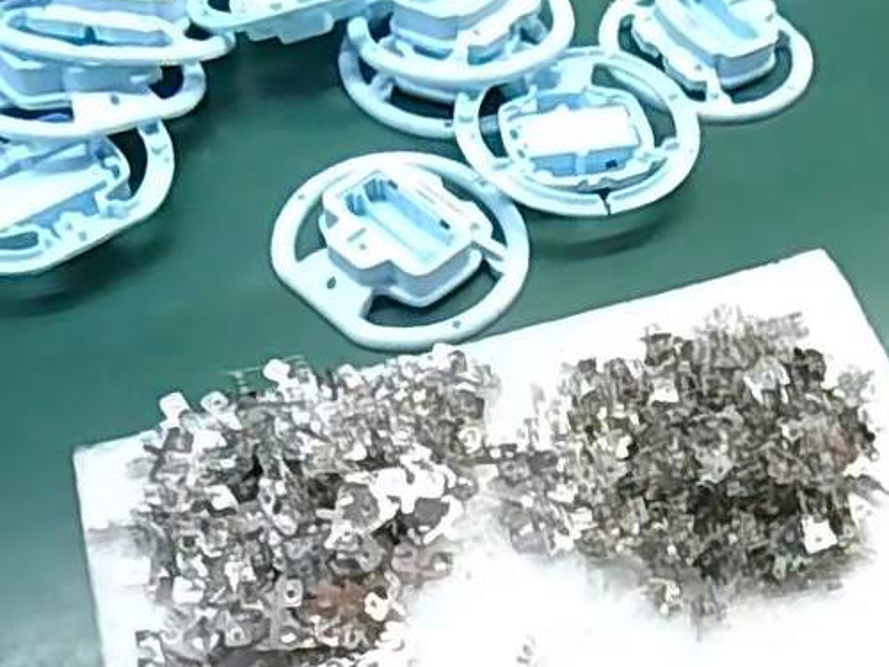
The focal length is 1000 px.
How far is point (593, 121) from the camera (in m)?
0.439
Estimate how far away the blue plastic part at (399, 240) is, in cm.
41.4
